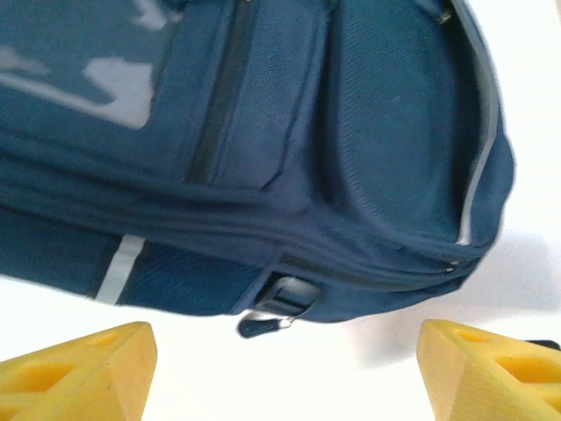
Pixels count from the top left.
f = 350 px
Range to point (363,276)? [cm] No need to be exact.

21 cm.

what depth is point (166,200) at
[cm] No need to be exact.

16 cm.

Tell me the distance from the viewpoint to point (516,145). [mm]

478 mm.

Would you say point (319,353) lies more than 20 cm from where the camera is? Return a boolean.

True

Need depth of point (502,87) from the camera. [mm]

488 mm.

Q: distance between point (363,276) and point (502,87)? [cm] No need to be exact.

44 cm.

